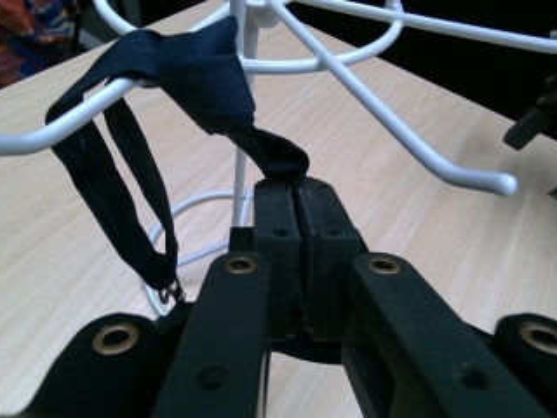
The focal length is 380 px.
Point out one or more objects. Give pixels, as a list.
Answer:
- dark strap (192, 70)

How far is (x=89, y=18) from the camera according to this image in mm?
1595

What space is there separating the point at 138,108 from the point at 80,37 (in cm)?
141.2

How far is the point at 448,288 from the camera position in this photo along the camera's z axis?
0.31 meters

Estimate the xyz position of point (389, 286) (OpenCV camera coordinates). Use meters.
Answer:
(0.020, 0.014, 0.070)

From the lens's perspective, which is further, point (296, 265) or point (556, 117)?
point (556, 117)

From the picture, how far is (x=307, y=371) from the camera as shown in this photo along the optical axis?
0.25m

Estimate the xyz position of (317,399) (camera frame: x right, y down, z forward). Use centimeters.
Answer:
(2.5, 12.1, 24.0)

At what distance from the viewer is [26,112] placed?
357 mm

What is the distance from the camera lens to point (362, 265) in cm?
7.7

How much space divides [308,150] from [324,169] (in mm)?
29

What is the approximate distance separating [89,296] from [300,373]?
153 mm

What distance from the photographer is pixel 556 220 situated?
37.5 cm

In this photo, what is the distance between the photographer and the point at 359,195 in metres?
0.35

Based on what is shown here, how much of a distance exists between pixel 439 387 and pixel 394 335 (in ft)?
0.04

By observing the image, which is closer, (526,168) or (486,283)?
(486,283)

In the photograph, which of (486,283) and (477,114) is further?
(477,114)

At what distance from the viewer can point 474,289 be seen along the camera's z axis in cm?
31.0
